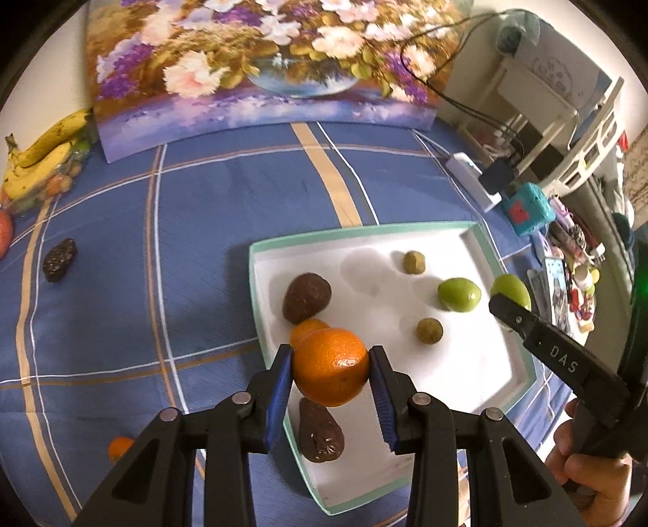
What's the 3D distance the spot at (457, 91) to the spot at (256, 178)?
Approx. 54.9 cm
Measure the spot at (315, 239) to the spot at (175, 153), straight line.
Approx. 23.3 cm
what depth is the spot at (315, 239) at
Approx. 22.1 cm
So is the spot at (175, 153) further from the camera than 16 cm, would you say?
Yes
How far off is the spot at (457, 91) from whoever took this picture?
Approx. 40.3 cm
What's the depth of the spot at (197, 209) in this frame?
Approx. 22.5 cm
The spot at (339, 450) and the spot at (344, 139): which one is nearer to the camera?
The spot at (339, 450)
